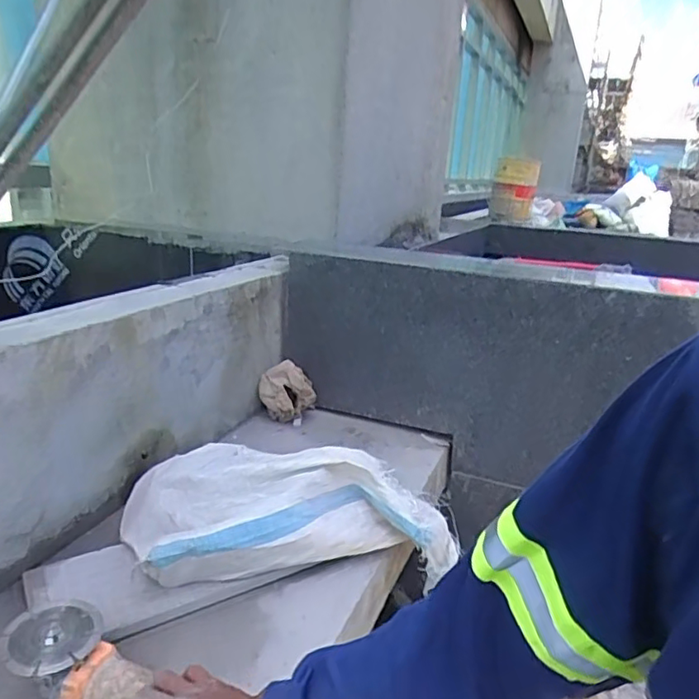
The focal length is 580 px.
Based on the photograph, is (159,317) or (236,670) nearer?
(236,670)

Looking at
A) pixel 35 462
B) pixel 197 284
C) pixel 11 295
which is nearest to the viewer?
pixel 35 462

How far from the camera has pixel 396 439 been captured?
4.585ft

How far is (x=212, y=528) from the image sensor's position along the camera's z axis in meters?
0.842

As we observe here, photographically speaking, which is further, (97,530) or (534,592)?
(97,530)

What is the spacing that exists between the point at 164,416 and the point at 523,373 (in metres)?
0.785

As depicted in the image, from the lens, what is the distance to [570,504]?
0.319 meters

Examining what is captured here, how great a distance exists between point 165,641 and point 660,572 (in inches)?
28.09

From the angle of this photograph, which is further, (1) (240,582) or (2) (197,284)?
(2) (197,284)

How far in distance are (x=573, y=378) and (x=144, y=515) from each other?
913mm

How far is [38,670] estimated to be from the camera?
0.625m

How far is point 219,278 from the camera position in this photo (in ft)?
4.459

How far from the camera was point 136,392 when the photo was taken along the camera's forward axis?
1.060 m

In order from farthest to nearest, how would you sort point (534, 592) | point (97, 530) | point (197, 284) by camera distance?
point (197, 284) > point (97, 530) > point (534, 592)

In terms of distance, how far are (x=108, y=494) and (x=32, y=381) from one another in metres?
0.280

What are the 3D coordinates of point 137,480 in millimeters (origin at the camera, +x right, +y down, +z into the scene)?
(-377, 233, 1024)

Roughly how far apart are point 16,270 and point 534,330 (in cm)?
172.7

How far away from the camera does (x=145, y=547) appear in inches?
35.27

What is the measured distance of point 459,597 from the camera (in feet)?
1.327

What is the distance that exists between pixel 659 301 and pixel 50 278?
6.193ft

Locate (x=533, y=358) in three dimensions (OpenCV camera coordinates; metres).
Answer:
(0.414, 0.020, 1.298)

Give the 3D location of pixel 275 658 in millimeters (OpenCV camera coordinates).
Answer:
(-102, 428, 796)

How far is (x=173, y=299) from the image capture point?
3.717 feet
